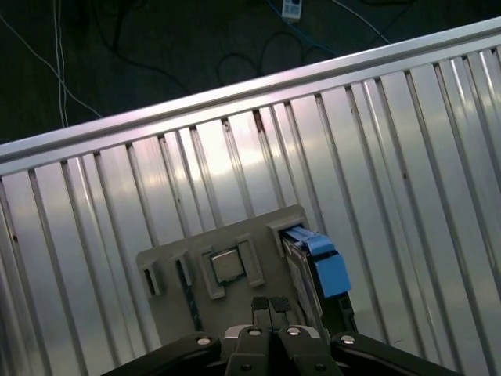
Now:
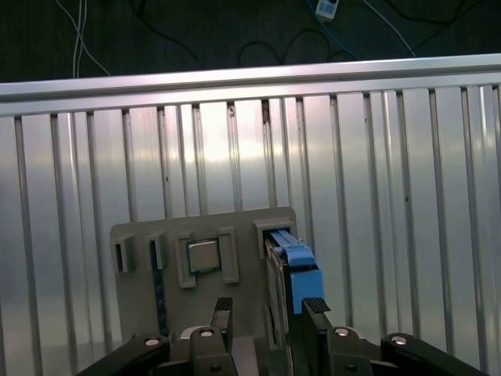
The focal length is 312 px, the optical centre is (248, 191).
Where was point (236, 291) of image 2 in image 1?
[263, 293]
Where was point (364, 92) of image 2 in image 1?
[345, 86]
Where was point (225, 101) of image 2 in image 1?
[219, 118]
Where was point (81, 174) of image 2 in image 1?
[98, 211]
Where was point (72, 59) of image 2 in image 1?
[58, 105]
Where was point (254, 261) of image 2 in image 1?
[275, 261]
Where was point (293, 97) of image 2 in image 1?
[281, 102]
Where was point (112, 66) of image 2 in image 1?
[97, 104]
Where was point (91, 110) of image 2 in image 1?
[98, 151]
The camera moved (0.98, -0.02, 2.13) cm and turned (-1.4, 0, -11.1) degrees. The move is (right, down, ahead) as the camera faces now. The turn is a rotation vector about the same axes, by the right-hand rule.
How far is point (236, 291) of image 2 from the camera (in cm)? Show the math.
In image 1: (263, 293)
Lens distortion: small
With the camera's turn undone = (263, 293) rotated by (1.4, 0, 11.1) degrees = (244, 286)
Parallax in x = 244 - 236 = 8 px, too small to triangulate
Estimated depth ≈ 34.6 cm
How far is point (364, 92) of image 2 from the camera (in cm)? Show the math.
In image 1: (345, 86)
Lens distortion: small
With the camera's turn undone = (345, 86) rotated by (1.4, 0, 11.1) degrees = (365, 98)
Parallax in y = 98 - 92 = 6 px, too small to triangulate
Estimated depth ≈ 36.4 cm
